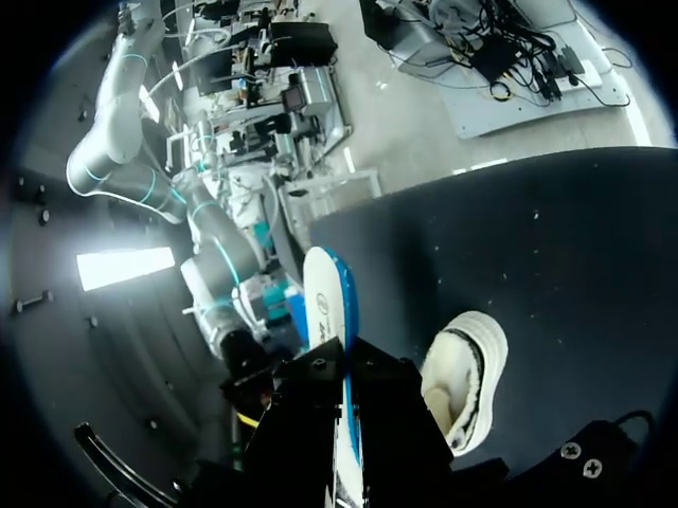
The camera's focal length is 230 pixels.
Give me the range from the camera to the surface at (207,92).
~1.328 meters

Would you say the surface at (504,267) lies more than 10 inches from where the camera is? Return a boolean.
False

